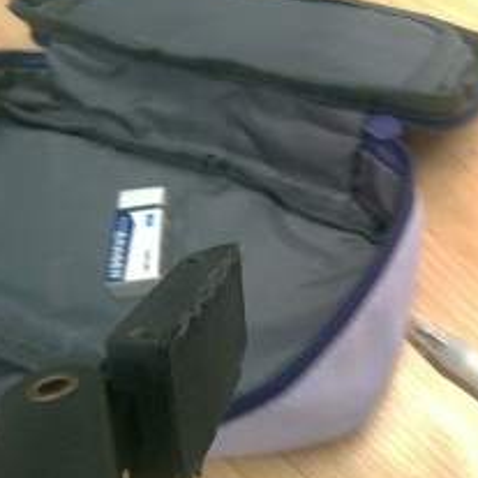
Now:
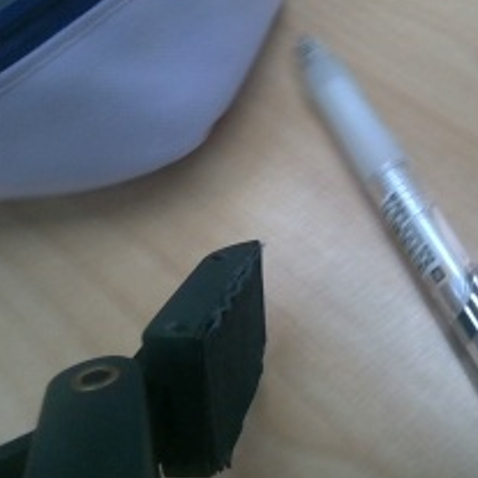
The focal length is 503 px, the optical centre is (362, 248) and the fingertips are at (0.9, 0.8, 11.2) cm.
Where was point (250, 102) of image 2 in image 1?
[394, 375]
